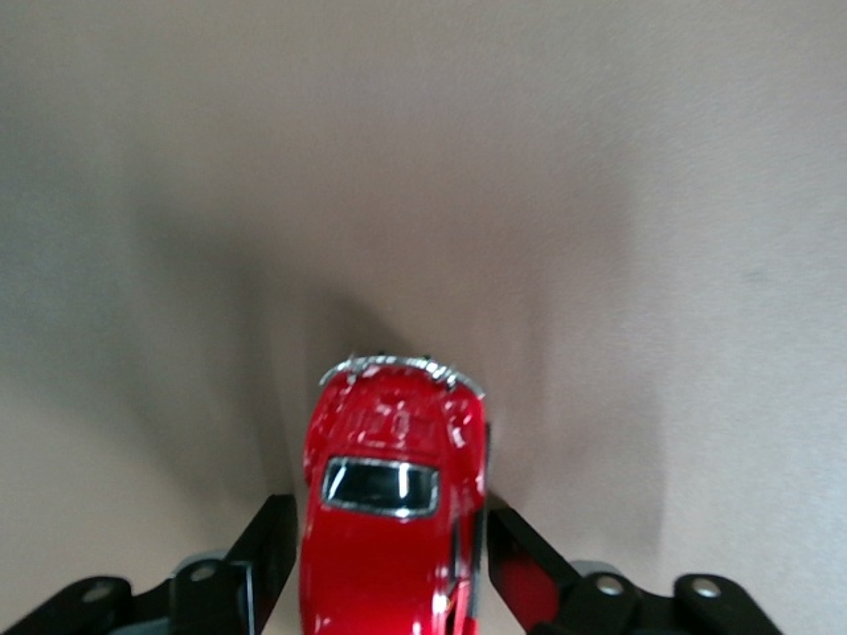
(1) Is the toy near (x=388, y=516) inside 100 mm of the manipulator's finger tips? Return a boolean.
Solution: True
